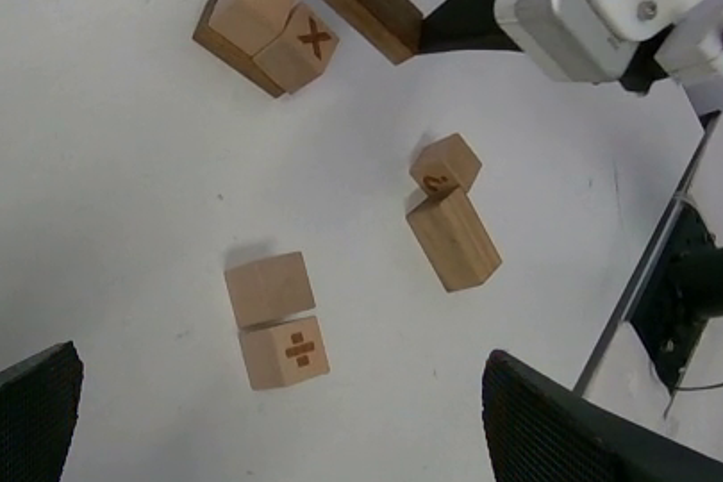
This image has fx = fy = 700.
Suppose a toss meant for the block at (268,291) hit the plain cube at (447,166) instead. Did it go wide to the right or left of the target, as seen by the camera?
Right
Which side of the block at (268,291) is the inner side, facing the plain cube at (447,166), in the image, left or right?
Right
